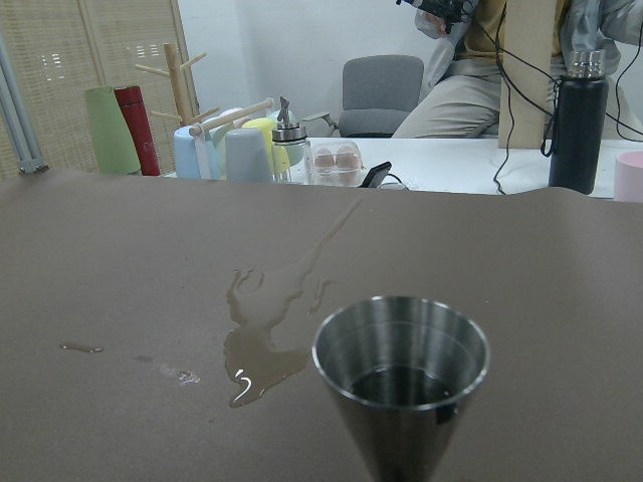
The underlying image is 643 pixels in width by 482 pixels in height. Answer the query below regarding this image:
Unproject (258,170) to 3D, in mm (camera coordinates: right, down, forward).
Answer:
(-97, -113, 718)

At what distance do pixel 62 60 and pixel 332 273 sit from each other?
1.39 metres

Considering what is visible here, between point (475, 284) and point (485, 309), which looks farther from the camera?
point (475, 284)

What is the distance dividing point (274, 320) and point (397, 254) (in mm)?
138

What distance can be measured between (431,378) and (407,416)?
0.04 meters

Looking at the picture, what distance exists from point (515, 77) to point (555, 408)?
3.033 feet

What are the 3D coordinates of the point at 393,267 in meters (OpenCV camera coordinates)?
(0.062, 0.021, 0.404)

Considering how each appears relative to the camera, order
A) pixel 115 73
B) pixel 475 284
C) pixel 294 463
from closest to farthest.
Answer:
1. pixel 294 463
2. pixel 475 284
3. pixel 115 73

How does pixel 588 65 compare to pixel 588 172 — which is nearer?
pixel 588 65

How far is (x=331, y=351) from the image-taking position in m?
0.14

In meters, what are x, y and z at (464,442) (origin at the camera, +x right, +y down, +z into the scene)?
(0.072, 0.100, 0.235)

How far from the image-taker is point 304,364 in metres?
0.30

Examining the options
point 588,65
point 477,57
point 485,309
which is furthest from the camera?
point 477,57

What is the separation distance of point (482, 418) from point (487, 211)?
29.3 centimetres

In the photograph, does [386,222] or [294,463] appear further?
[386,222]

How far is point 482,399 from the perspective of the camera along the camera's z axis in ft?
0.85

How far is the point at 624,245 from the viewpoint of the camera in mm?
401

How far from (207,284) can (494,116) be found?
1.19 metres

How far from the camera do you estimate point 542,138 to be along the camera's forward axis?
103.3cm

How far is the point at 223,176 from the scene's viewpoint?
0.74 meters

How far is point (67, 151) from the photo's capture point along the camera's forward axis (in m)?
1.44

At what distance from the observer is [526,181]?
865 mm

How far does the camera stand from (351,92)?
2.36 m
